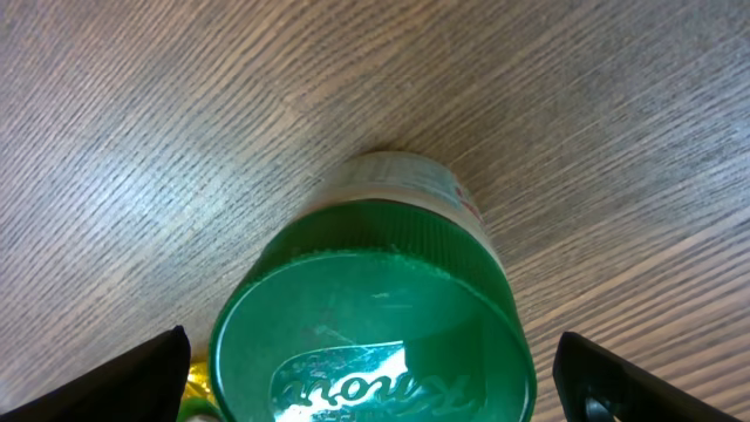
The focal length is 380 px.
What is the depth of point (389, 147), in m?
0.142
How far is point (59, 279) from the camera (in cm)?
18.5
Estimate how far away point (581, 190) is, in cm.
13.9
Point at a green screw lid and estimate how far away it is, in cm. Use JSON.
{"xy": [368, 333], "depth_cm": 7.1}
